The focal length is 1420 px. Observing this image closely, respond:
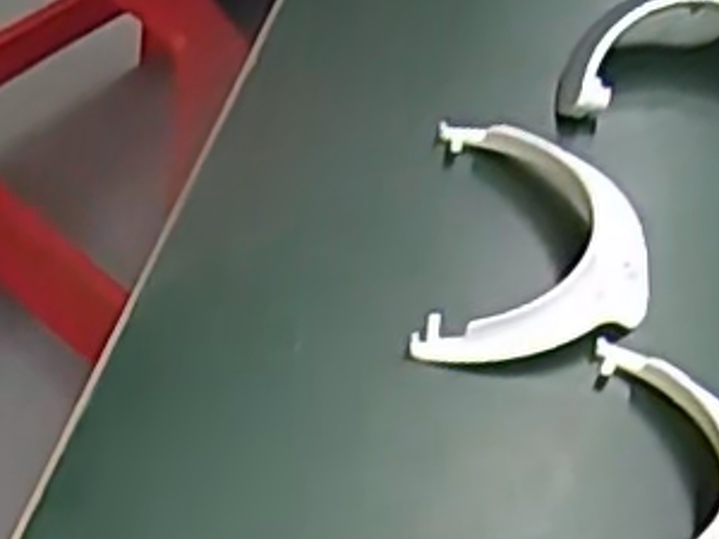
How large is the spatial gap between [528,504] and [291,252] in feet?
0.248

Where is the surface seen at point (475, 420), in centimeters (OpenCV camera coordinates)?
(2.5, 3.2, 30.5)

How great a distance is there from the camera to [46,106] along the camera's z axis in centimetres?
133.6

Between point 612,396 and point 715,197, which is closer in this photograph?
point 612,396

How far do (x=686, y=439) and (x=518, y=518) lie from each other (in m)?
0.046

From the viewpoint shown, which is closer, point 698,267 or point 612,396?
point 612,396

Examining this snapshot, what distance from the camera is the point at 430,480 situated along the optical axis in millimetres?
294

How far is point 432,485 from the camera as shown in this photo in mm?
293

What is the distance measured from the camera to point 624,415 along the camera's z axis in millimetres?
313

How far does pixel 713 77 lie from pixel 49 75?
3.240 ft

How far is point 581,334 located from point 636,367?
14 millimetres

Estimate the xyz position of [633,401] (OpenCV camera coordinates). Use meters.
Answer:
(0.060, 0.029, 0.315)

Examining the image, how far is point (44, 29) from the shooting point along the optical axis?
4.011ft

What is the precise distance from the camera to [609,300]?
0.317 meters

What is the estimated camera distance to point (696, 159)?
368 millimetres

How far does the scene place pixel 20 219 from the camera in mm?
1137

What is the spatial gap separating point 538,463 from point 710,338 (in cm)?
6.4

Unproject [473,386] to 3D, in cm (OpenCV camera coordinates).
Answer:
(2.4, 2.5, 30.8)

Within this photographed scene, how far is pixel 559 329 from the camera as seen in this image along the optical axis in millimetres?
312
